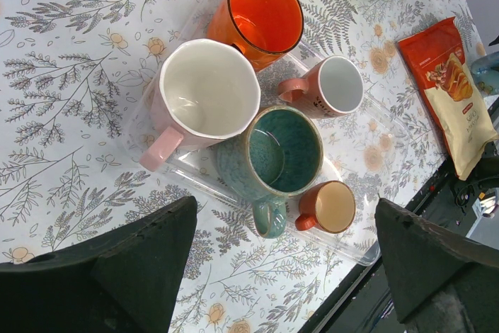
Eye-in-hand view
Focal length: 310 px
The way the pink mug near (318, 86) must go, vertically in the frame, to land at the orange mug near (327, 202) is down.
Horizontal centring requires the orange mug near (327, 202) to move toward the left.
